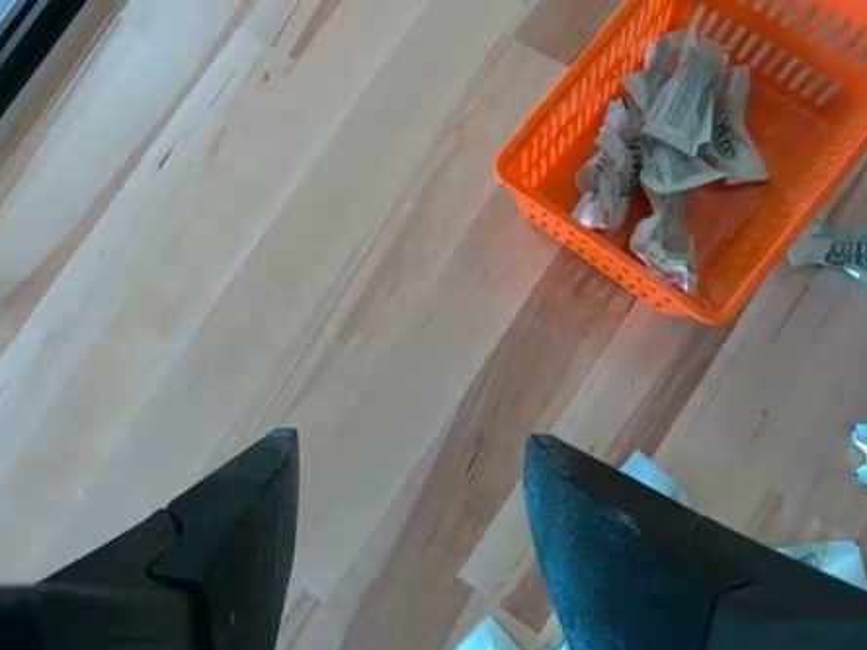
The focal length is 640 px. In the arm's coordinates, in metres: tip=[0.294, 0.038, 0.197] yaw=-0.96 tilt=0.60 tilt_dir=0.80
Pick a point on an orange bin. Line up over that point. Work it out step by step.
Orange bin: pixel (842, 55)
Where the gripper would land: (441, 496)
Error right in the picture ~ 0.184 m
Error up in the picture ~ 0.188 m
Picture right, in the arm's axes = (cos(yaw), sin(yaw)) = (cos(-0.96), sin(-0.96)) = (0.574, -0.819)
Picture up, in the arm's axes = (-sin(yaw), cos(yaw)) = (0.819, 0.574)
Move = error right * picture right + error up * picture up = 0.184 * (0.574, -0.819) + 0.188 * (0.819, 0.574) = (0.260, -0.043) m
Target = tip + move = (0.294, 0.038) + (0.260, -0.043) = (0.554, -0.005) m
Length of the move = sqrt(0.260**2 + (-0.043)**2) = 0.264 m
Lined up before the move (within 0.02 m)? 0.264 >= 0.02, so no
